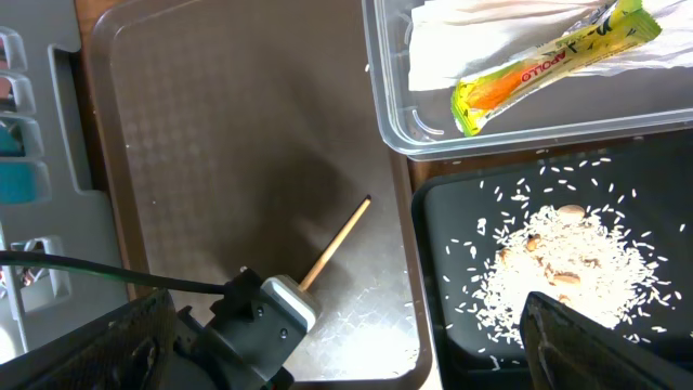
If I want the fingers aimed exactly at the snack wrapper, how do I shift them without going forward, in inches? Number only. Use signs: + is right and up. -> [7.1, 2.9]
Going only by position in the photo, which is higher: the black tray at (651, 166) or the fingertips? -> The black tray at (651, 166).
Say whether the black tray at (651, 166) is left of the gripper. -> No.
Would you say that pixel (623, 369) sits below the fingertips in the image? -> Yes.
